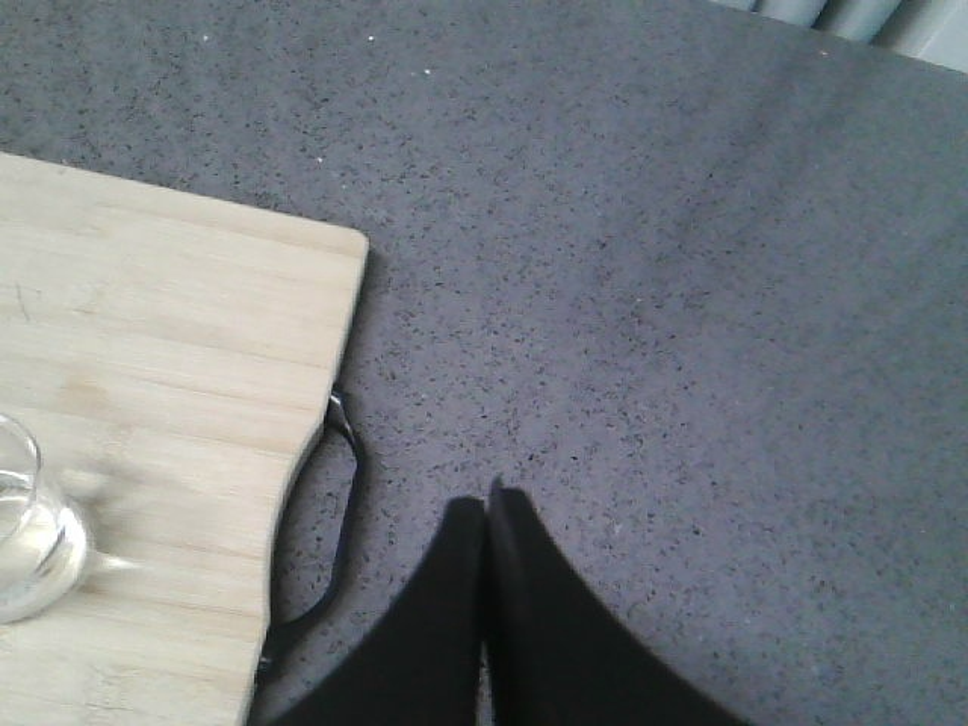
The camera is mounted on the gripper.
State whether the board at pixel (176, 321) appears left or right of the gripper.
a) right
b) left
b)
How far must you still advance to be level with the board at pixel (176, 321)?
a) 0.19 meters
b) 0.06 meters
c) 0.11 meters
d) 0.34 meters
a)
